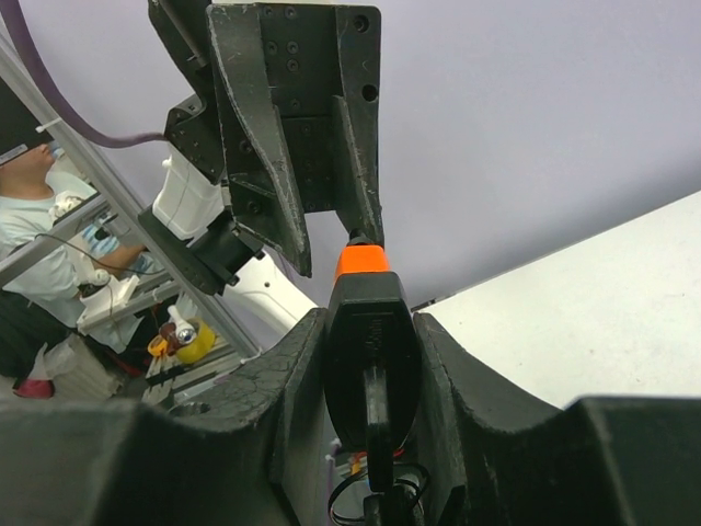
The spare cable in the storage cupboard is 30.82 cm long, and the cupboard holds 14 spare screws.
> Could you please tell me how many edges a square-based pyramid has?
A square-based pyramid has eight edges.
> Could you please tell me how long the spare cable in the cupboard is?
The spare cable is 30.82 cm long.
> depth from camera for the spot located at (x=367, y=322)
Somewhere near 11.6 cm.
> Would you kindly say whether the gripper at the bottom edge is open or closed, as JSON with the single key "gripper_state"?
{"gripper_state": "closed"}
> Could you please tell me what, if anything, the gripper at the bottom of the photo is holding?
It is holding a black object with an orange part at its top end.
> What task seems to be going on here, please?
Two robot grippers seem to be working together on one item, perhaps passing it across or pulling it apart.
